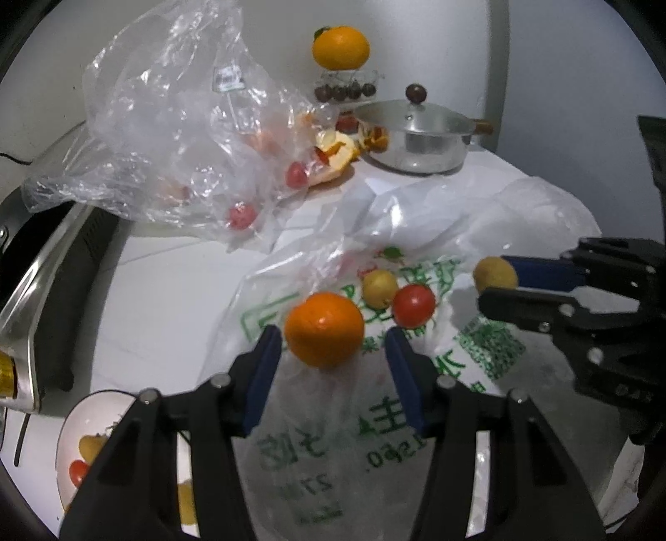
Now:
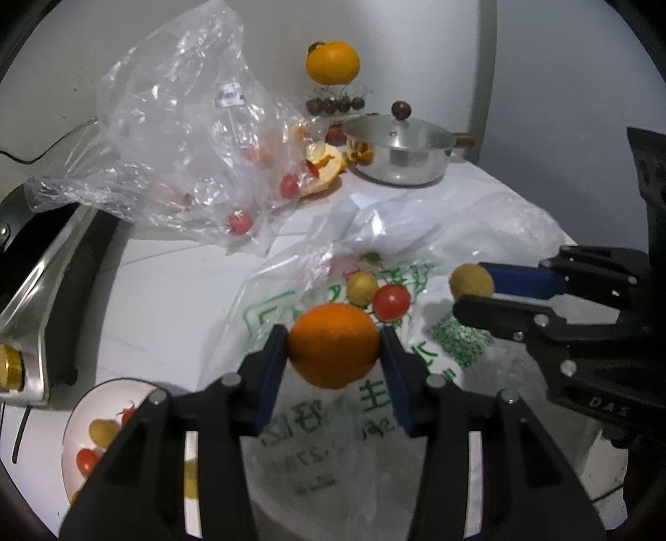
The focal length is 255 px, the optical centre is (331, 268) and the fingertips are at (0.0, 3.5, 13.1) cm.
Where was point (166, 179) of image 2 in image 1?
[163, 173]
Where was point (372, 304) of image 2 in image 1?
[392, 307]
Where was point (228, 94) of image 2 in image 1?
[226, 78]
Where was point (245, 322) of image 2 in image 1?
[243, 328]
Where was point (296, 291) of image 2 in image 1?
[301, 293]
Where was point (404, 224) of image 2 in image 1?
[427, 214]
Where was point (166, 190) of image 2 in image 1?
[164, 184]
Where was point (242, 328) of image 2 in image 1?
[239, 334]
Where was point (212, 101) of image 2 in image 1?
[210, 86]
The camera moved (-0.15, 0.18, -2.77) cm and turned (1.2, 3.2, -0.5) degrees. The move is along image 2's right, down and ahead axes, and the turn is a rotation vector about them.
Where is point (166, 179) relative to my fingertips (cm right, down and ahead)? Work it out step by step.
Match in image 1: (163, 173)
Lens distortion: too large to triangulate
Depth by eye ~ 21.7 cm
Right of the camera ~ -17.5 cm
Down from the camera ~ -9.4 cm
From the fingertips = (right, down, depth) - fingertips = (-17.5, -9.4, 21.7) - (0.0, 3.5, 13.1) = (-17.5, -12.9, 8.6) cm
Is that point where the fingertips would close? no
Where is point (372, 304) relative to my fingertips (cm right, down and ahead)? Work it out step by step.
Match in image 1: (392, 307)
Lens distortion: small
Without the rotation = (392, 307) rotated by (-1.2, -3.2, 0.5) degrees = (377, 312)
Parallax in y = 312 - 304 = 8 px, too small to triangulate
Depth by eye ~ 18.7 cm
Right of the camera = (x - centre x) * depth / focal length = (372 - 331) * 18.7 / 255 = 3.0 cm
Down from the camera = (y - centre y) * depth / focal length = (304 - 268) * 18.7 / 255 = 2.6 cm
From the fingertips = (right, down, depth) - fingertips = (3.0, 2.6, 18.7) - (0.0, 3.5, 13.1) = (3.0, -0.9, 5.6) cm
Is that point where the fingertips would close? no
